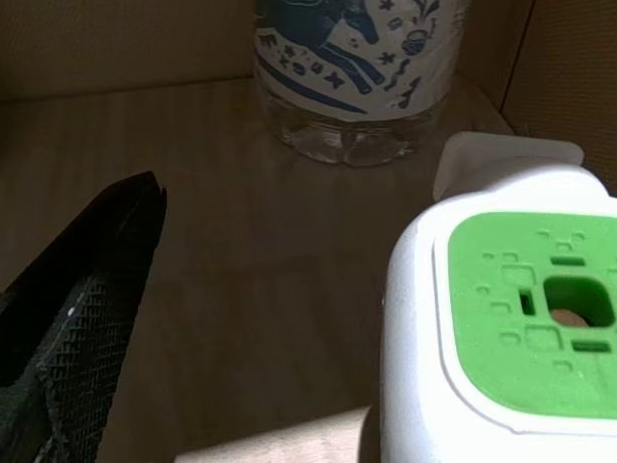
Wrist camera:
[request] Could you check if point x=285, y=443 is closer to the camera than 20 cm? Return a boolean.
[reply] True
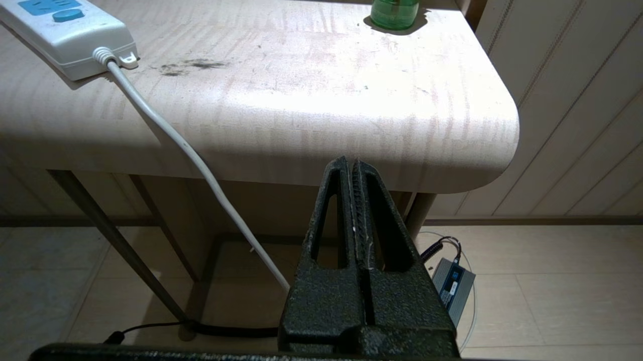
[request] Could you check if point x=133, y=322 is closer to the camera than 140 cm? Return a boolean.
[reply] True
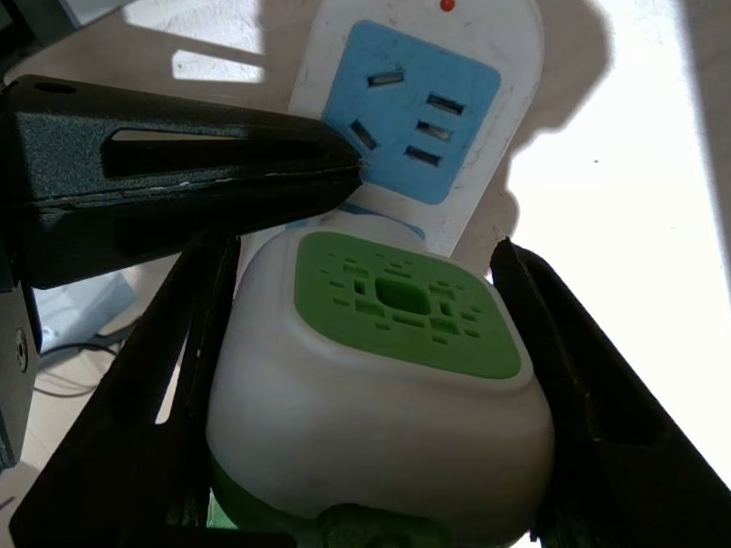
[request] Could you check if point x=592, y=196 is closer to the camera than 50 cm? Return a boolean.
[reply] True
